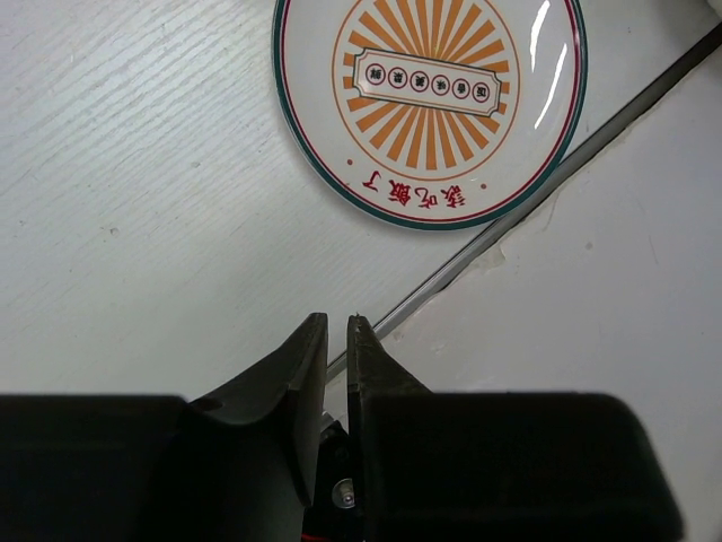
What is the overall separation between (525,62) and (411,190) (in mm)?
101

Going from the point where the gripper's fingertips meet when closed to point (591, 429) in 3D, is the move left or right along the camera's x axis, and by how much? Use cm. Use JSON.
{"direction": "right", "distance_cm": 2.3}

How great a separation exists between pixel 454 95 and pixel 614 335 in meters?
0.192

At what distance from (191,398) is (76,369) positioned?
2.37 inches

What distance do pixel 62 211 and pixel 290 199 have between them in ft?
0.372

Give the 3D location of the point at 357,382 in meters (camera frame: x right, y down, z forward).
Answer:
(0.001, 0.021, 0.088)

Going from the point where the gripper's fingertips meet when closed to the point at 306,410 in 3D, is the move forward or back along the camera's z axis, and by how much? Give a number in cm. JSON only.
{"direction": "back", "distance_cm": 5.7}

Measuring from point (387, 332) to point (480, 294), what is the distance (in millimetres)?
62

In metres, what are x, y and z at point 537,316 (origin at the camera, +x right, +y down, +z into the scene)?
(0.118, 0.026, 0.281)

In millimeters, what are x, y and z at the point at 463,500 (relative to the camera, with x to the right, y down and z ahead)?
(7, 15, 29)

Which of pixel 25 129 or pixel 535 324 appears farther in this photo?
pixel 535 324

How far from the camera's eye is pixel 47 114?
0.211m

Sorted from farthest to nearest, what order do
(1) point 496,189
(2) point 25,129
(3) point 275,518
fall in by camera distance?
1. (1) point 496,189
2. (2) point 25,129
3. (3) point 275,518

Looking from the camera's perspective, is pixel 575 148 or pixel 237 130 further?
pixel 575 148

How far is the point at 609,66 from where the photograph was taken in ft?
0.892

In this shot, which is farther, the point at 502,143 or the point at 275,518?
the point at 502,143

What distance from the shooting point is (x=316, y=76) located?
234 mm

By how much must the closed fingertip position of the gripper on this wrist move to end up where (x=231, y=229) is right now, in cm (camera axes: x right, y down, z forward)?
(-5.9, -4.1, 8.8)

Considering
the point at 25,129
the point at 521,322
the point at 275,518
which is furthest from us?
the point at 521,322

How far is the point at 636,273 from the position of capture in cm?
29.3

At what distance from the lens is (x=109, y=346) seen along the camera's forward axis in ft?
0.761

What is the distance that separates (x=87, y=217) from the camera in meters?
0.221

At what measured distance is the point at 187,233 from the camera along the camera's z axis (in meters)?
0.233

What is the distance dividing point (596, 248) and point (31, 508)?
1.026 feet

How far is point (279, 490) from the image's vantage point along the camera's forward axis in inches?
2.50

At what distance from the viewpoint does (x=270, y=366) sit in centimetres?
9.6

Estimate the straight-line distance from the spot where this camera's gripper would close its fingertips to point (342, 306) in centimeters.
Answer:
10.6
